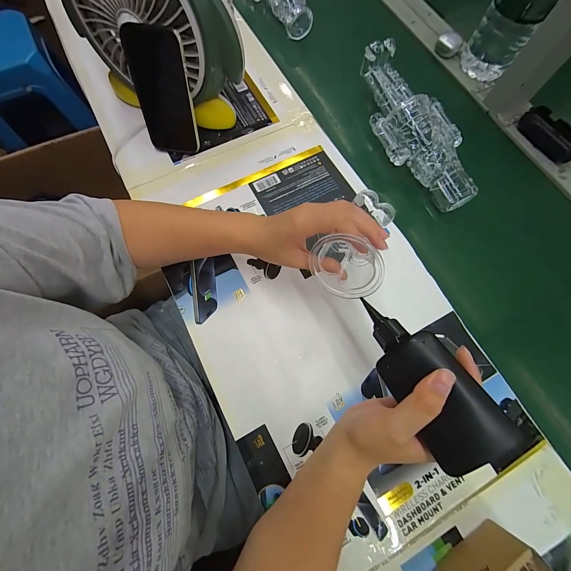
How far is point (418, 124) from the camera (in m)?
0.403
